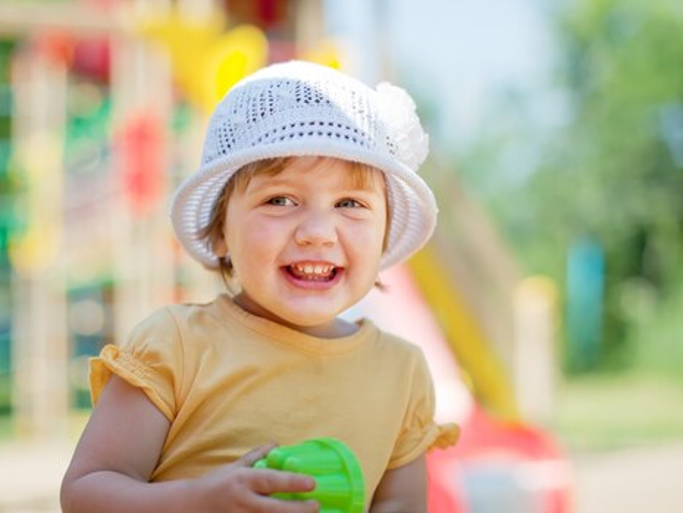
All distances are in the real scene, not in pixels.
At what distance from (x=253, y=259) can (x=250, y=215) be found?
60 mm

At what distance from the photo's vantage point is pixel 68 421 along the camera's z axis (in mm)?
9546

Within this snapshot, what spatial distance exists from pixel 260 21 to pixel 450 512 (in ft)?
17.5

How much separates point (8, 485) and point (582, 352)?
41.6 ft

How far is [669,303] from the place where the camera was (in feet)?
52.4

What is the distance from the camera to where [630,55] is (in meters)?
19.2

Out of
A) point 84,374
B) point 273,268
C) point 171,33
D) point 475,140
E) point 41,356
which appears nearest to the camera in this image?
point 273,268

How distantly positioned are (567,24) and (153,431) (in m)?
20.1

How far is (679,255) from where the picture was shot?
56.8 ft

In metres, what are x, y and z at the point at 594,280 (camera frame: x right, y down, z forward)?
(3.95, 0.37, 18.13)

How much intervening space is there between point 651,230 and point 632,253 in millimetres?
499

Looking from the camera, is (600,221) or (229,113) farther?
(600,221)

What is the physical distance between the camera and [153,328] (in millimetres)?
1541

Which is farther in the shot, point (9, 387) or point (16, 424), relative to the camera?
point (9, 387)

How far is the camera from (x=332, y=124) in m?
1.54

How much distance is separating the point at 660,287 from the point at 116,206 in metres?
11.6

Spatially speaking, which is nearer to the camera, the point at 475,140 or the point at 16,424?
the point at 16,424

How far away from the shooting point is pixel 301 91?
5.18ft

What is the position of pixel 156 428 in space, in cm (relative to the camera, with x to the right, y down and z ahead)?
(-24, 23, 150)

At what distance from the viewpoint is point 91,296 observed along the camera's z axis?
11514 mm

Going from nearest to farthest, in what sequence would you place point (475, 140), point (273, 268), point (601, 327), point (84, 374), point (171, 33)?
point (273, 268), point (171, 33), point (84, 374), point (601, 327), point (475, 140)

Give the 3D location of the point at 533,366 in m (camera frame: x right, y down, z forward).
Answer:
(0.79, 0.45, 4.73)

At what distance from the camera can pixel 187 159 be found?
7.03 metres
